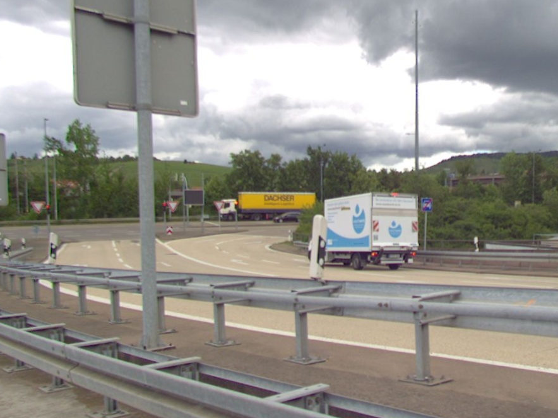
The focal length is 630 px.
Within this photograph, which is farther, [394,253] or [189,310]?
[394,253]

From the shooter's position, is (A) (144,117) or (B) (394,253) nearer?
(A) (144,117)

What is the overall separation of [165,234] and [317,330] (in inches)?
2346

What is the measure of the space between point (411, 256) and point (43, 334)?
17.8 m

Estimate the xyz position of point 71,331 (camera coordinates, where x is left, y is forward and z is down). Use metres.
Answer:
(2.45, 7.93, 1.44)

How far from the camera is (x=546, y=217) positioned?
73224mm

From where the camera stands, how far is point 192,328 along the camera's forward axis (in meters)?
7.90

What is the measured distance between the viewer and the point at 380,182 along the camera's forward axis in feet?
221

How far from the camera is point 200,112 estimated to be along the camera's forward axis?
6788mm

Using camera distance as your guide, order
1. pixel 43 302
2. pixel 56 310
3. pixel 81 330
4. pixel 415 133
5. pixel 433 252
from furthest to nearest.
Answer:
pixel 415 133 → pixel 433 252 → pixel 43 302 → pixel 56 310 → pixel 81 330

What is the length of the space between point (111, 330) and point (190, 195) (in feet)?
205

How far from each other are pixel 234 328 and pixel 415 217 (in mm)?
16746

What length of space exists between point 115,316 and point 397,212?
15809 millimetres

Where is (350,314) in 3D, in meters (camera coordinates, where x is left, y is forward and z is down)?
(-0.61, 5.33, 0.88)

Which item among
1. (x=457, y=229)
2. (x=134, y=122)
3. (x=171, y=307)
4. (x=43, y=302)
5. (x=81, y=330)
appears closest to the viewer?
(x=134, y=122)

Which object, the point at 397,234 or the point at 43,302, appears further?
the point at 397,234

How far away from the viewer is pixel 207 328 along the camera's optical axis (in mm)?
7920

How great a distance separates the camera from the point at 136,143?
610 centimetres

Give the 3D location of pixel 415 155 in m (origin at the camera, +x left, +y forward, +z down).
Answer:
(-16.26, 73.55, -6.20)

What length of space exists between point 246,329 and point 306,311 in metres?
3.11

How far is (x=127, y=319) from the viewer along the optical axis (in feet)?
29.3

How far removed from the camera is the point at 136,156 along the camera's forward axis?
623cm

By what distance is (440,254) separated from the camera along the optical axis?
25641 mm
